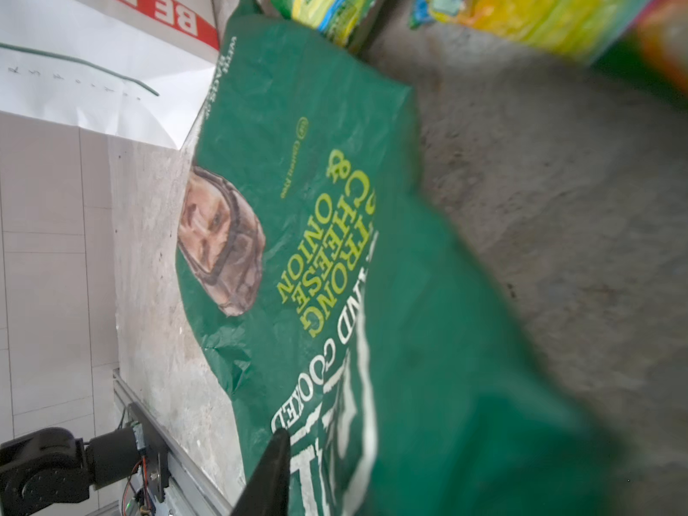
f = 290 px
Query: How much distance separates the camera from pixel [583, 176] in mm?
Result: 81 mm
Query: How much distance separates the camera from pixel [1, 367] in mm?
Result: 512 mm
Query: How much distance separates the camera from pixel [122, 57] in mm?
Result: 203 mm
